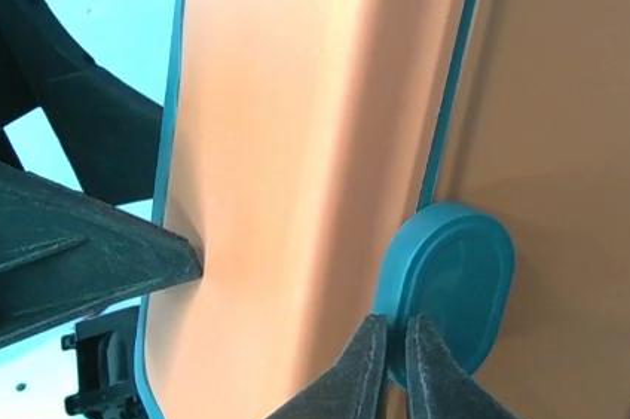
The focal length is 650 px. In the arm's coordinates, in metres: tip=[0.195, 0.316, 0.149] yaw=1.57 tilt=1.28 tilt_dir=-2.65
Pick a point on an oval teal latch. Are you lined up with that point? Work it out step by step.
Oval teal latch: at (447, 266)
Going straight down, the gripper lands at: (491, 326)
Offset right in the picture: about 0.004 m
Offset up in the picture: about 0.014 m
Picture right, in the arm's axes = (cos(yaw), sin(yaw)) = (cos(1.57), sin(1.57)) = (0.001, 1.000)
Picture up, in the arm's axes = (-sin(yaw), cos(yaw)) = (-1.000, 0.001)
Move = offset right * picture right + offset up * picture up = 0.004 * (0.001, 1.000) + 0.014 * (-1.000, 0.001) = (-0.014, 0.004) m
Goal = tip + move = (0.195, 0.316) + (-0.014, 0.004) = (0.181, 0.320) m
Distance to move = sqrt((-0.014)^2 + 0.004^2) = 0.015 m
Lined up (within 0.02 m)? 0.015 < 0.02, so yes
